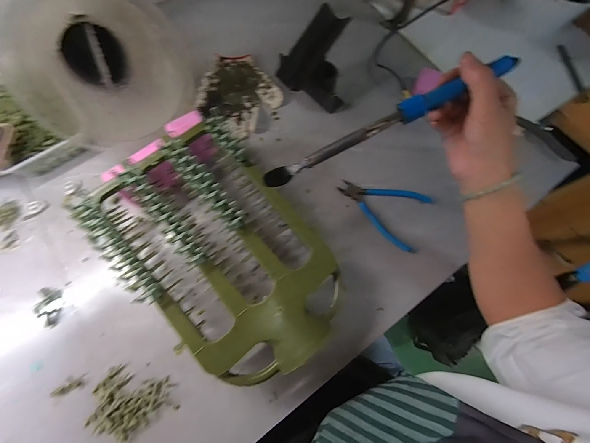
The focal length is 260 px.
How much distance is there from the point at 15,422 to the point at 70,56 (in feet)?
1.752

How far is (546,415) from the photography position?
21.7cm

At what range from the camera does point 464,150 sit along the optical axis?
297mm

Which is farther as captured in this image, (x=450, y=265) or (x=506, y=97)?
(x=450, y=265)

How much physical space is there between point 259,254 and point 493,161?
0.278 meters

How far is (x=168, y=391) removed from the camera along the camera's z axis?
33.8 cm

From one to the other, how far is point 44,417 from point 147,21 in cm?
53.2

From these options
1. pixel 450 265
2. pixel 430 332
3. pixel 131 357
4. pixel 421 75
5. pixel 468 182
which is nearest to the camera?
pixel 468 182

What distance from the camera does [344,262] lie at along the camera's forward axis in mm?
413

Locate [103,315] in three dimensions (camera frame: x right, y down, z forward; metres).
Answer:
(-0.265, 0.130, 0.366)

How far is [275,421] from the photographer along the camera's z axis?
12.92 inches

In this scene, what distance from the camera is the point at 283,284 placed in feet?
1.076

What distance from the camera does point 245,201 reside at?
42.2 cm

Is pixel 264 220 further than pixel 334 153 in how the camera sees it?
Yes

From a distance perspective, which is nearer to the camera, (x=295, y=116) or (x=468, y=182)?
(x=468, y=182)

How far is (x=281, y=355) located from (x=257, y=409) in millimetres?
92

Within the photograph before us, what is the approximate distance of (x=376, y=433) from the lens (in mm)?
290

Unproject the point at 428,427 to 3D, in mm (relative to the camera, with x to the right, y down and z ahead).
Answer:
(132, 204, 262)

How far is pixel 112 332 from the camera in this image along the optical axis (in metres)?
0.361

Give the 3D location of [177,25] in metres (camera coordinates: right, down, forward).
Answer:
(-0.263, -0.437, 0.589)

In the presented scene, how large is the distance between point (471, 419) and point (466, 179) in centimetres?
24.3

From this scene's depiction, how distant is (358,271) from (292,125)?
287 millimetres

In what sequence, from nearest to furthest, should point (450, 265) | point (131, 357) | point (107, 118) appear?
1. point (131, 357)
2. point (450, 265)
3. point (107, 118)
